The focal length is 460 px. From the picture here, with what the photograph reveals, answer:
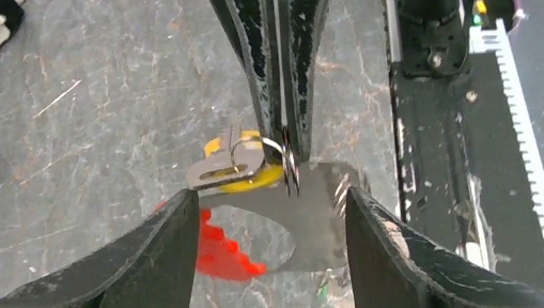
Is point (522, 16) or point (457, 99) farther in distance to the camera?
point (522, 16)

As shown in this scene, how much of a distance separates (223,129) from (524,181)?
29.6 centimetres

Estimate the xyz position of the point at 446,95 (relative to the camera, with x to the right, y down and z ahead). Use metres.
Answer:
(0.182, -0.061, 0.477)

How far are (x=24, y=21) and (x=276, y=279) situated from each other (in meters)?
0.508

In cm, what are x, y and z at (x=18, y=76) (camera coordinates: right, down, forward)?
(-31.9, -9.8, 57.9)

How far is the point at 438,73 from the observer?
1.585 ft

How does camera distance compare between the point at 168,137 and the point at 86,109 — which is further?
the point at 86,109

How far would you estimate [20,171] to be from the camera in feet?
1.654

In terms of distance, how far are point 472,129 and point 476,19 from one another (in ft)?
0.524

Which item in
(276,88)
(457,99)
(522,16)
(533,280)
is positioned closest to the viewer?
(276,88)

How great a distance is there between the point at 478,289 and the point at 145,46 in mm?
560

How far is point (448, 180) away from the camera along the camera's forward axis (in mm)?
431

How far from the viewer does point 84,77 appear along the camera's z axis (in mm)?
564

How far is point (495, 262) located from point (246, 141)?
33.4 cm

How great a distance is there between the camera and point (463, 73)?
485mm

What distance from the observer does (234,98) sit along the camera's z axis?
515mm

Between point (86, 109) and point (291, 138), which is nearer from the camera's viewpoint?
point (291, 138)

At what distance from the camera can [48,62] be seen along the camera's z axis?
0.586 metres

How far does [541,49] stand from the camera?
1.612ft

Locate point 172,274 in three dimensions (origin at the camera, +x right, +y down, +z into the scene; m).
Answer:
(-0.024, 0.029, 0.113)

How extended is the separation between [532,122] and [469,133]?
6.3 cm

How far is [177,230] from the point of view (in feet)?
0.390

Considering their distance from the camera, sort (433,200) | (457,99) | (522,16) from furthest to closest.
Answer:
(522,16) → (457,99) → (433,200)
